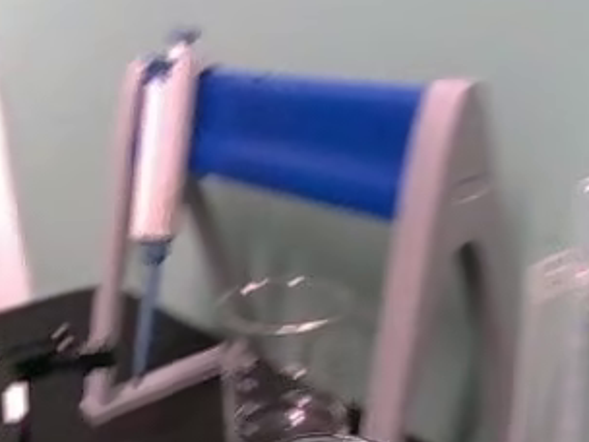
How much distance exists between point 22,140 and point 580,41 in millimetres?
782

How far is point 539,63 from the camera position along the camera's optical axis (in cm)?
43.2

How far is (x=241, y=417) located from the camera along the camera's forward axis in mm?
510

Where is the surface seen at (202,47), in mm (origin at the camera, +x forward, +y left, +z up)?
(663, 78, 146)

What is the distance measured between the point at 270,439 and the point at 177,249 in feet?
0.985

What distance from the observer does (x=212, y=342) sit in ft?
2.400

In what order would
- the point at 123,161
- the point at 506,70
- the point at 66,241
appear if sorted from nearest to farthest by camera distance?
the point at 506,70 < the point at 123,161 < the point at 66,241

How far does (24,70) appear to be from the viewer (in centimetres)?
94.9

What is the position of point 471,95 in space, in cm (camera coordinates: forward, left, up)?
(36.8, -8.4, 5.8)

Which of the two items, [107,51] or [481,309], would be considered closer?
[481,309]

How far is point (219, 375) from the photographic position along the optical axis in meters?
0.663

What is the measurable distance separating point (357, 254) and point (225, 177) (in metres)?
0.133

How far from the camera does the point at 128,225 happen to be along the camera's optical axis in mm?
570

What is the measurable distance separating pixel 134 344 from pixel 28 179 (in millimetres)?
414

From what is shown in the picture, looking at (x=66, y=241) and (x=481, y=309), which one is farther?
(x=66, y=241)

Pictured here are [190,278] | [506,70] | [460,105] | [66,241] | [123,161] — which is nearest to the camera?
[460,105]

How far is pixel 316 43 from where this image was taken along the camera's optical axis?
1.842 ft

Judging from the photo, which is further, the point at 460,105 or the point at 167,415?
the point at 167,415

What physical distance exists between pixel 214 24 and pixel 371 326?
28.0cm

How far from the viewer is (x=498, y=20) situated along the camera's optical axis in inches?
17.54

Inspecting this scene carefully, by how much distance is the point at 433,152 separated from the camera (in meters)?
0.366

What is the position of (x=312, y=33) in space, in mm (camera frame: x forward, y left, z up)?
(562, -13, 133)

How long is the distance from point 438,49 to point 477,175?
0.129m
